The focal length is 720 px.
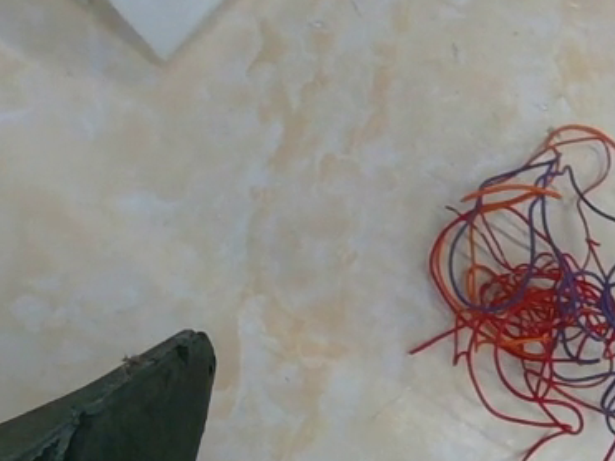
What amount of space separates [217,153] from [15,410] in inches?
5.64

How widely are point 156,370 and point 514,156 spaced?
0.870 ft

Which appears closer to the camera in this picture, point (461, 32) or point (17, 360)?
point (17, 360)

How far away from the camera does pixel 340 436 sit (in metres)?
0.331

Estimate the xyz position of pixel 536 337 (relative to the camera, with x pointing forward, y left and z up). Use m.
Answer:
(0.333, -0.111, -0.052)

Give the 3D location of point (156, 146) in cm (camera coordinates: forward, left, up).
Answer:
(34.5, 6.8, 3.8)

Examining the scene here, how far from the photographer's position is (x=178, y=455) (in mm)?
133

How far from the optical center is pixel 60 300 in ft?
1.101

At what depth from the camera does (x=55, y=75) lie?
34.8 centimetres

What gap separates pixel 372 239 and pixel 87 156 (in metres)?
0.135

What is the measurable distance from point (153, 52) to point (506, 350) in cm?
21.0

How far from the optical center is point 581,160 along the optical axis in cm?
34.9

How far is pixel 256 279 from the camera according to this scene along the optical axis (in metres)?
0.338

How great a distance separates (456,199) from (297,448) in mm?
140

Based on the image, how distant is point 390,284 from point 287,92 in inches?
4.09

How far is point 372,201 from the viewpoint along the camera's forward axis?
13.55 inches

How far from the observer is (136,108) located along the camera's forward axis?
347mm

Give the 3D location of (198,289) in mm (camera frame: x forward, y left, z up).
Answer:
(337, 49, -27)

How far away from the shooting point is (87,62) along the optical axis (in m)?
0.349
